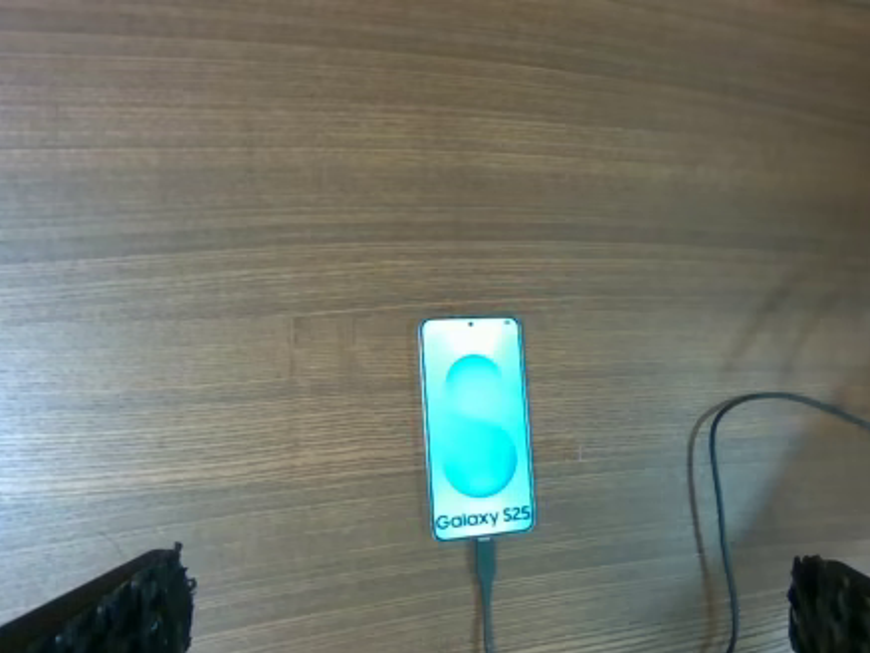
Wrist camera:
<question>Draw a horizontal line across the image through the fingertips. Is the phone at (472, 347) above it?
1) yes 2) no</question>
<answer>1)</answer>
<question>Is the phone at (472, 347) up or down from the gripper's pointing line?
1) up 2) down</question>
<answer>2)</answer>
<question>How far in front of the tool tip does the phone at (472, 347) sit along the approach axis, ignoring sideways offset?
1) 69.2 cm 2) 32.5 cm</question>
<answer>2)</answer>
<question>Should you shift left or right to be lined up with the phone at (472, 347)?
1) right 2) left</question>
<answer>2)</answer>
